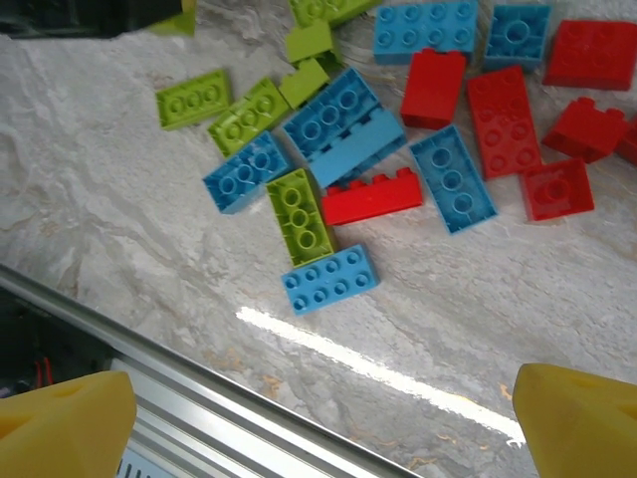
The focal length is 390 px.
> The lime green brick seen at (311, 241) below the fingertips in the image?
no
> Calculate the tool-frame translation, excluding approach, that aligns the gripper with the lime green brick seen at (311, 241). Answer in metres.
0.007 m to the left / 0.049 m down
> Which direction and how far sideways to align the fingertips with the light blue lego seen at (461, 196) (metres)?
0.089 m to the right
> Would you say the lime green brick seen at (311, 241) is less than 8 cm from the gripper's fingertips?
no
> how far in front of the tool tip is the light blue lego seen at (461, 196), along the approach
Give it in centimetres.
16.5 cm
